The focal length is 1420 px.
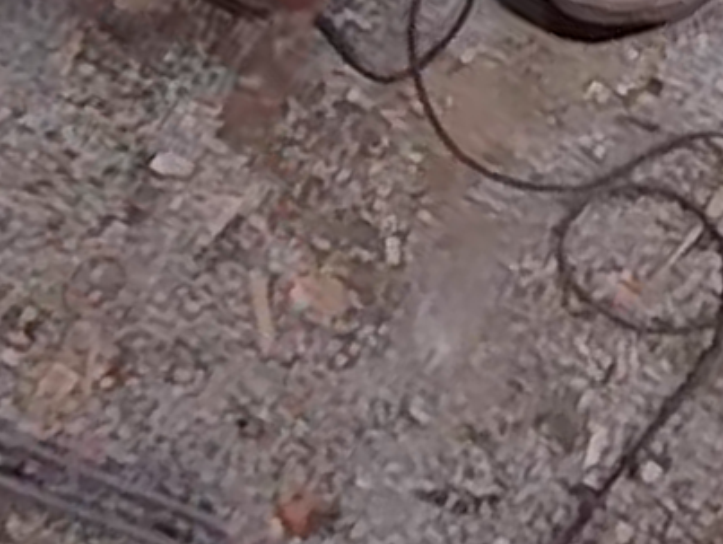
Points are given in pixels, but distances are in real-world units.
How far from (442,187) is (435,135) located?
0.041 m

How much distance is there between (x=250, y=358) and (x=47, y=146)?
227 mm

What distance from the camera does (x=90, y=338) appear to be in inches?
41.33

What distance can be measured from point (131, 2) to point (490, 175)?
0.309 meters

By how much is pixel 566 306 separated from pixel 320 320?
179 mm

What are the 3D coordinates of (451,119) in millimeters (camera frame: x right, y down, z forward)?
(69, -116, 1079)

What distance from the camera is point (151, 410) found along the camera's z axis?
103.1 centimetres

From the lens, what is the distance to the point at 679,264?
103.6cm

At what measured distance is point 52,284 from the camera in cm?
106.1

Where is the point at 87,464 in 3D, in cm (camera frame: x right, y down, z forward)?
(-19.1, 13.3, 102.5)

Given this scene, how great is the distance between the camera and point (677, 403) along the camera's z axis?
101.6cm

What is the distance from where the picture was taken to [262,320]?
1.044 m

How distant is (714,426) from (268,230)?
355 millimetres

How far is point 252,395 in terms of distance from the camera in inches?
40.55

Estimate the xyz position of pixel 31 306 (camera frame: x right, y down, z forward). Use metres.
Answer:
(-0.238, 0.024, 1.057)

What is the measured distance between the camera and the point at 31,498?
1.022m

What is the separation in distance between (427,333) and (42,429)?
0.280 meters

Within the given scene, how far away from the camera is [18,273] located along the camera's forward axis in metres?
1.063
